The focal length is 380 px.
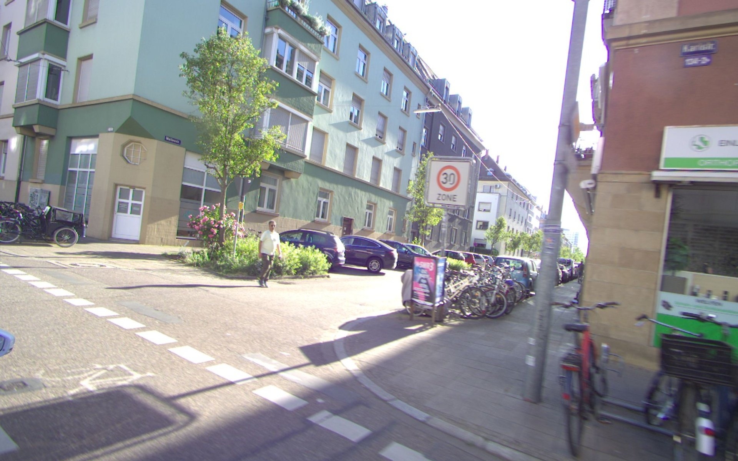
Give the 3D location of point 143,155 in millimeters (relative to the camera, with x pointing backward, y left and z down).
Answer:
(-14820, 8865, -3212)

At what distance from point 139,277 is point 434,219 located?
75.9 feet

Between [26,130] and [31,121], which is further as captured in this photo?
[26,130]

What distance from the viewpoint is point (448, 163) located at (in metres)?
7.29

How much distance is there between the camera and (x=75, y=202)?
639 inches

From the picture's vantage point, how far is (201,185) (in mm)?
16696

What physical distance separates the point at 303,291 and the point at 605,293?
6859 mm

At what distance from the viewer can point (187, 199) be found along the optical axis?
16209 mm

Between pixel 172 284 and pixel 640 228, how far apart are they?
863cm

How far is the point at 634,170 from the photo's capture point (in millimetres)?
5855

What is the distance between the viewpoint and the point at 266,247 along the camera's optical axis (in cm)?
966

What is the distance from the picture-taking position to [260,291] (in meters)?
8.82

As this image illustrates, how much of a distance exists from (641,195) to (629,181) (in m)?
0.25

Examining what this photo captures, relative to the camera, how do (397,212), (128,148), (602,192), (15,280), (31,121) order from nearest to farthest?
(602,192) < (15,280) < (128,148) < (31,121) < (397,212)

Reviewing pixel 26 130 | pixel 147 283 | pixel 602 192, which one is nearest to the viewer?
pixel 602 192

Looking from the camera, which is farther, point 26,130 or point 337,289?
point 26,130

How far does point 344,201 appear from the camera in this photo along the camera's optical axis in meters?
25.6

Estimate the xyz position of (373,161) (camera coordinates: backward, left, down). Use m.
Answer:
(-28.43, -0.20, -5.72)

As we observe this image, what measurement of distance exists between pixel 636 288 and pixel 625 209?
3.83ft

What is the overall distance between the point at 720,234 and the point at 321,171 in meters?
18.7

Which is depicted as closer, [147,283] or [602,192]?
[602,192]

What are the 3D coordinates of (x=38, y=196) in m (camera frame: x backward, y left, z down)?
(-16.79, 14.70, -1.89)

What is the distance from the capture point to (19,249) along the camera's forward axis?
33.1ft
